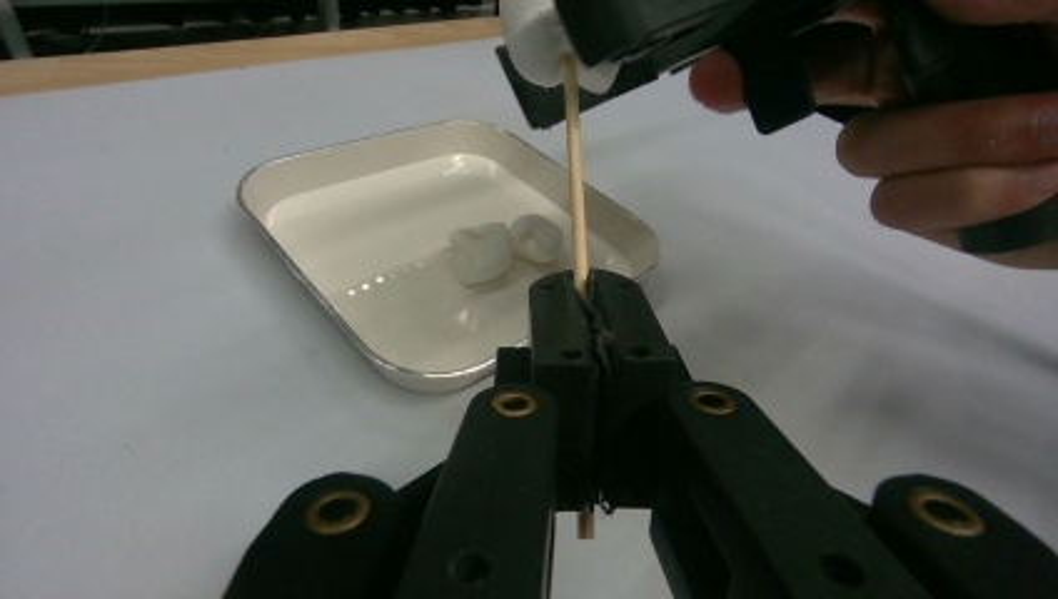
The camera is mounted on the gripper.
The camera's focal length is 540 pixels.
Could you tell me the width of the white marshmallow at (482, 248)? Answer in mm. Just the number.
25
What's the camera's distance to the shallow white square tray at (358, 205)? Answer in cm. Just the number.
26.5
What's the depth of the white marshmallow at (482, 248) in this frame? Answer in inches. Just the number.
9.2
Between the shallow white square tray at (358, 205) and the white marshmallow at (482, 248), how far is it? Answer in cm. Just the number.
7.5
